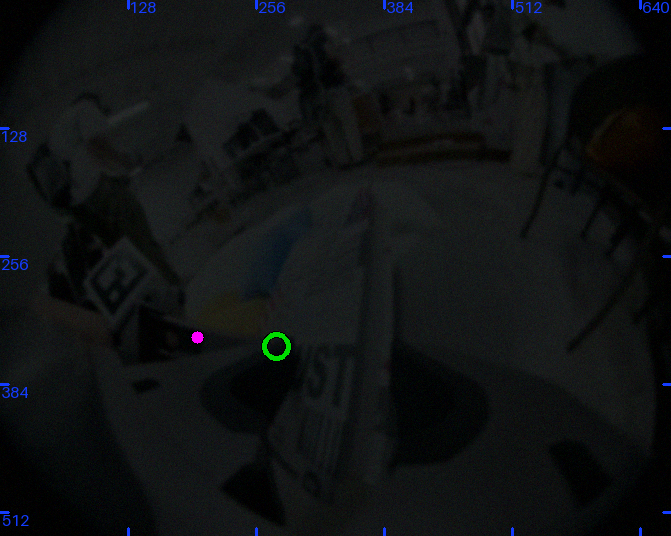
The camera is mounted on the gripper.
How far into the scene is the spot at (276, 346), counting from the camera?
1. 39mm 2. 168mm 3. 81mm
3
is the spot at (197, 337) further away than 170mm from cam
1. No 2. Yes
1
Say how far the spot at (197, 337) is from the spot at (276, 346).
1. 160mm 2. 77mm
2
